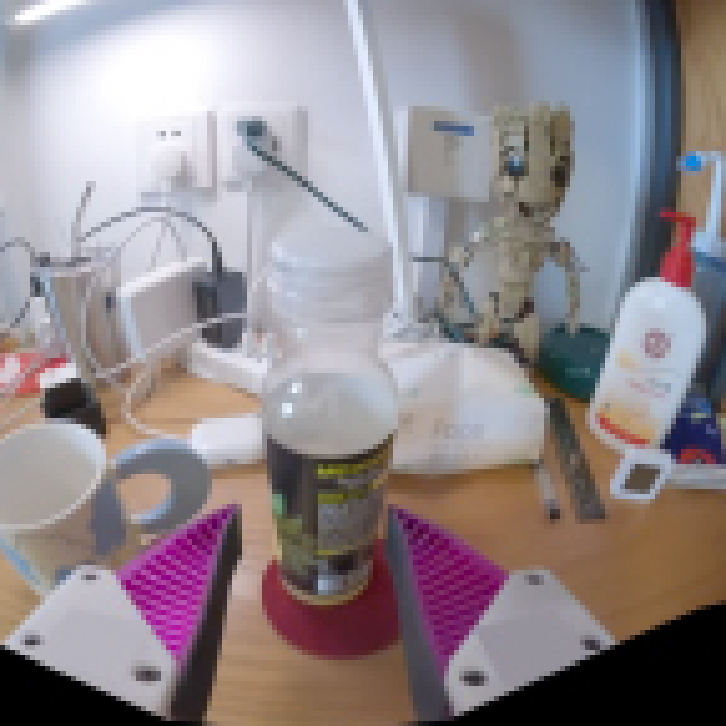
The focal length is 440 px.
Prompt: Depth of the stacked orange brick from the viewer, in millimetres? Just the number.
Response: Not in this picture.

Prompt: Locate a round red coaster with one point.
Response: (x=335, y=622)

